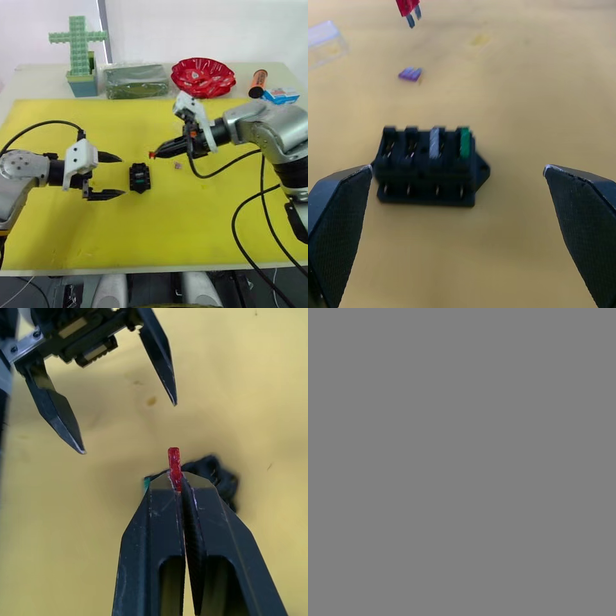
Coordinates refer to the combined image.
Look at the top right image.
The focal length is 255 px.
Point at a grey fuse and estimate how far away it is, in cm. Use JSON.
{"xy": [434, 142], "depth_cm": 15.1}
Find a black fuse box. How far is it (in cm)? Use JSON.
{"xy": [427, 169], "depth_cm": 15.0}
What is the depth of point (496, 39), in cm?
26.2
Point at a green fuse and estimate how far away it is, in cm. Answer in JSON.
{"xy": [465, 142], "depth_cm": 14.7}
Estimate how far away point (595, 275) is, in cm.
7.2
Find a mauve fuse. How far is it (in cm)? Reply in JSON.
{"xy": [409, 74], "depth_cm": 24.5}
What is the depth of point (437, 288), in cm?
12.0
